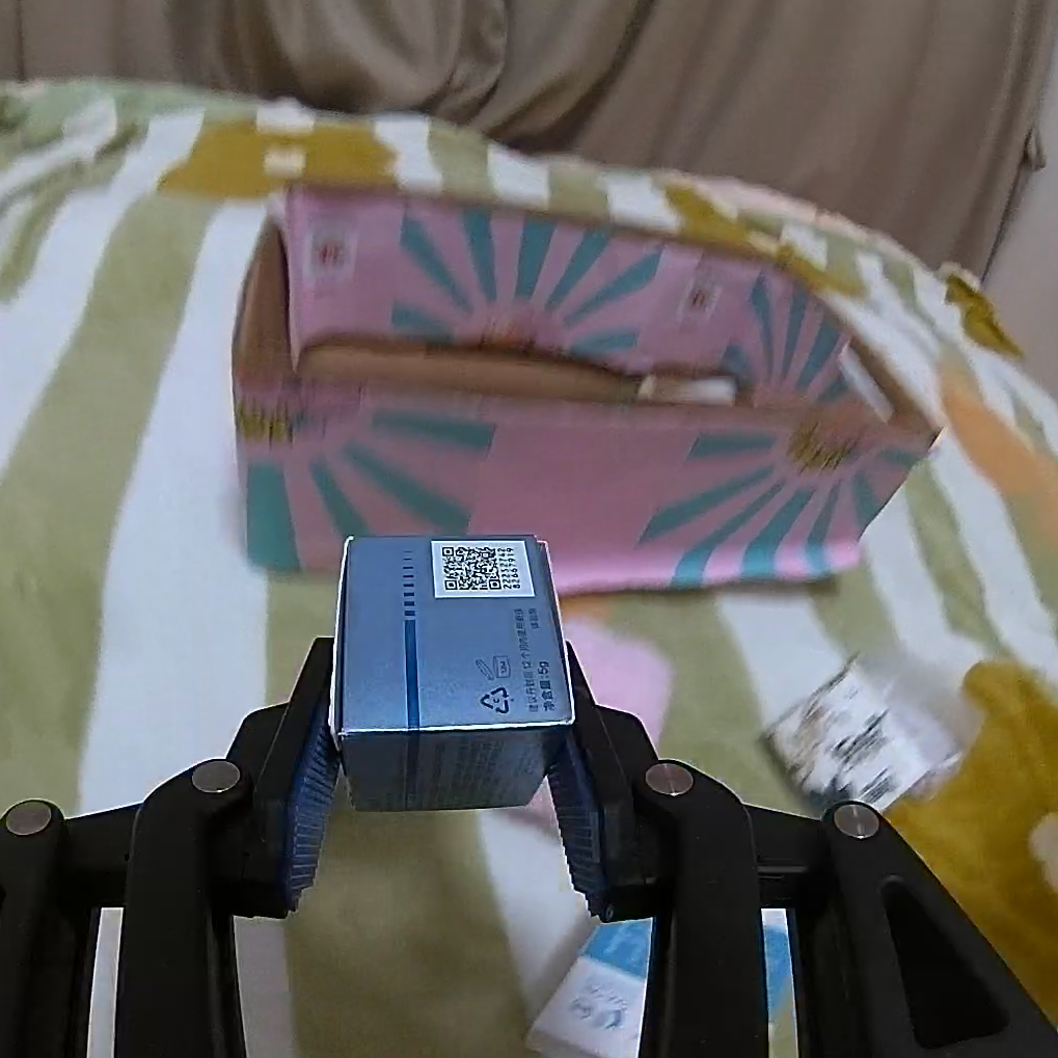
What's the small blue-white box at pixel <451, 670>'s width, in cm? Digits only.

3.7

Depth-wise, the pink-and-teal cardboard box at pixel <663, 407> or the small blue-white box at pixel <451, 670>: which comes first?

small blue-white box

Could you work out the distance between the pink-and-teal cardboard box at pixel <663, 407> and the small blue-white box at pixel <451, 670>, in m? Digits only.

0.159

